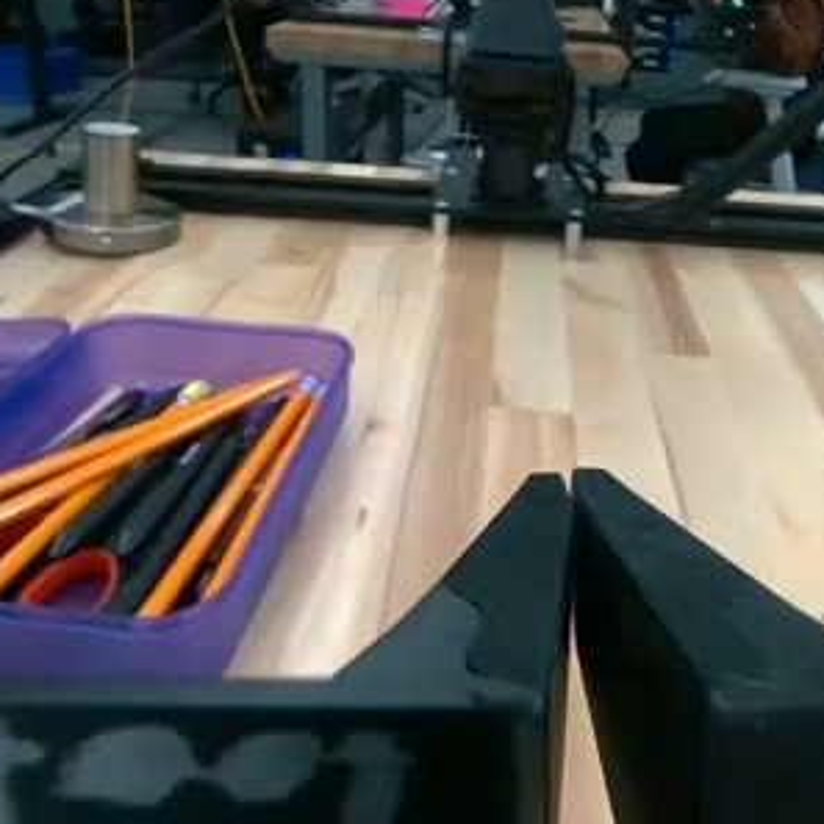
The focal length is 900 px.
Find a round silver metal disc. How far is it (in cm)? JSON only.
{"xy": [115, 153], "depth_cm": 63.1}
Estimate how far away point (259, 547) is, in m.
0.30
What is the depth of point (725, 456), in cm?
44.0
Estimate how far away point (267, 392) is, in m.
0.42
